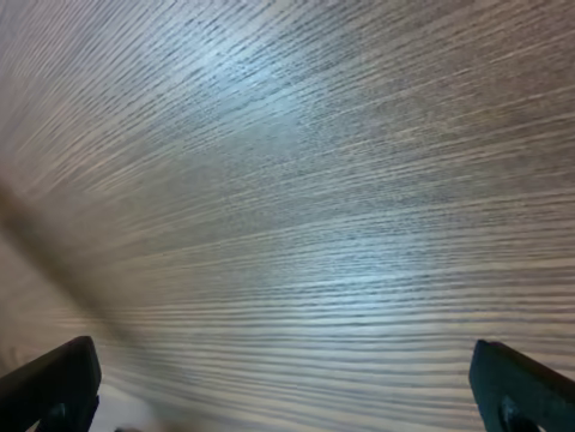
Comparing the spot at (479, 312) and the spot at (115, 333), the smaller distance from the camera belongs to the spot at (479, 312).
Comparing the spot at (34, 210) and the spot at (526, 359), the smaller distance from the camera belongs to the spot at (526, 359).
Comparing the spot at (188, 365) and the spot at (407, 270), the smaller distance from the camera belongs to the spot at (407, 270).
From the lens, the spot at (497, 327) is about 168 millimeters away.
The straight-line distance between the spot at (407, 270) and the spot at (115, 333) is 341 millimeters.
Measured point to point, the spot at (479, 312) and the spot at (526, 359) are 99 millimeters apart.
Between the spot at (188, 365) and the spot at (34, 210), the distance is 205 millimeters.
